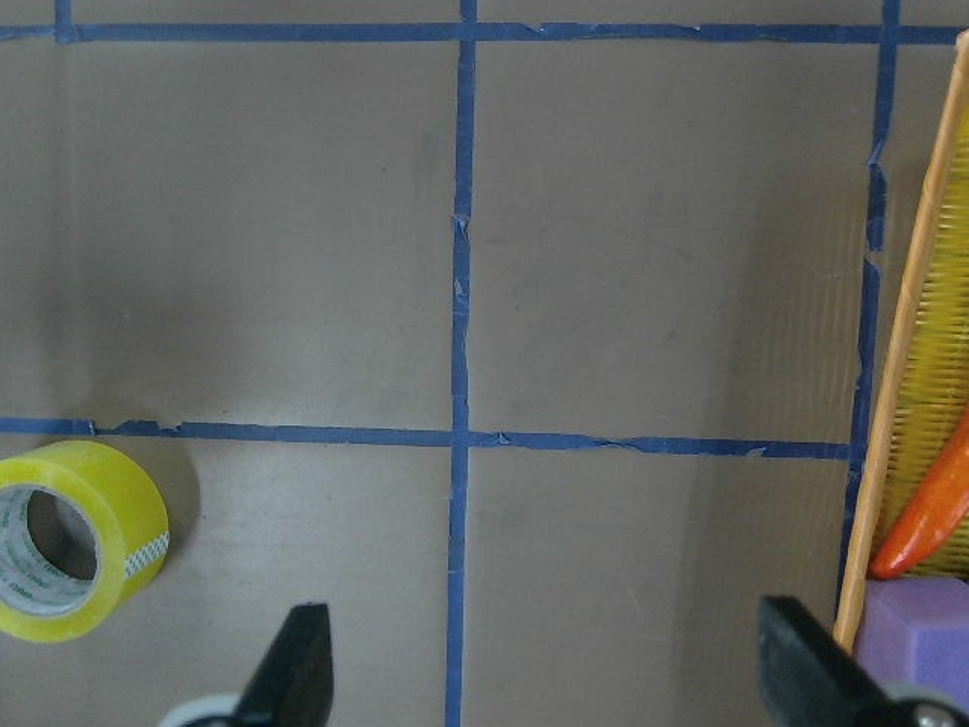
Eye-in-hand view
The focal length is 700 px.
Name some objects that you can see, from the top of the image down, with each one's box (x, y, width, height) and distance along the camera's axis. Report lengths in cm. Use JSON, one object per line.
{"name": "yellow woven basket", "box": [834, 32, 135, 619], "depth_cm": 39.9}
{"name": "red chili pepper", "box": [869, 407, 100, 172], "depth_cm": 38.7}
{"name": "yellow tape roll", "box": [0, 441, 170, 201], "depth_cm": 40.6}
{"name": "purple block", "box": [854, 577, 115, 133], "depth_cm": 35.6}

